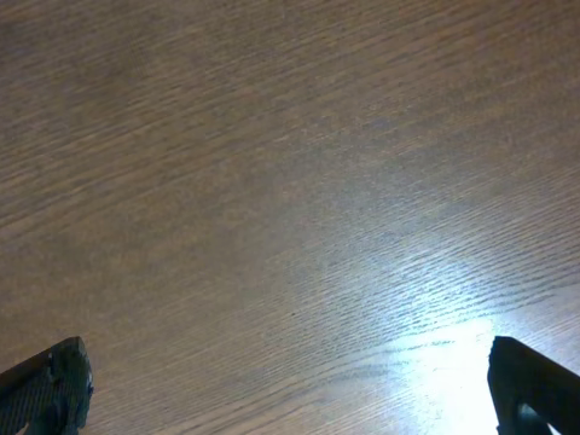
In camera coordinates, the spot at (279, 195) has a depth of 22.7cm.
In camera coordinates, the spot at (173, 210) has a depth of 21.9cm.
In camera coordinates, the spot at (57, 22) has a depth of 19.1cm.
